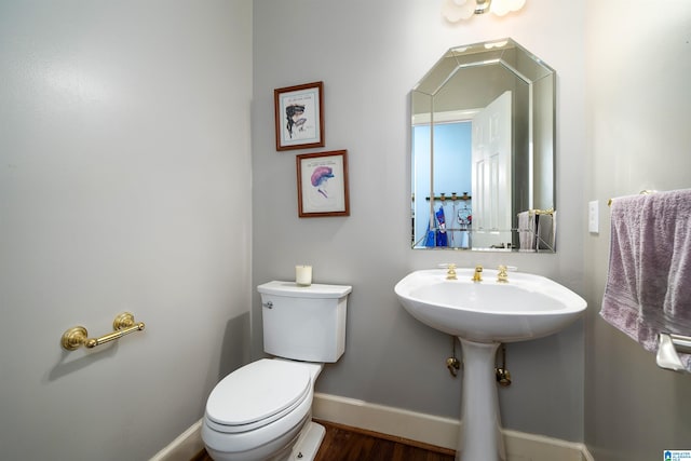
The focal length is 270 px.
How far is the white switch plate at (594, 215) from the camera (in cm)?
105.0
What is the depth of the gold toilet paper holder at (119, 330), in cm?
81.9
